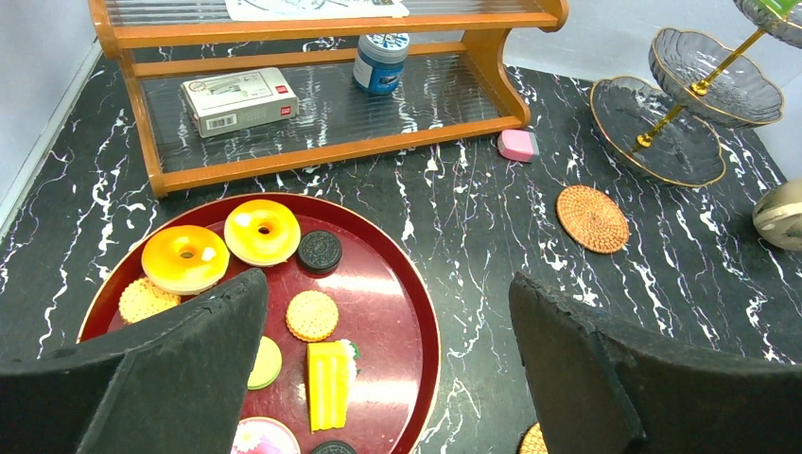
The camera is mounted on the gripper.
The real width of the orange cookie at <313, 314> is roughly 5 cm.
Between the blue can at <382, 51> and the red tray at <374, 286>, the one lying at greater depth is the blue can.
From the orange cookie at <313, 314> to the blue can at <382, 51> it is 33 cm.
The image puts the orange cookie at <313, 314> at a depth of 38 cm.
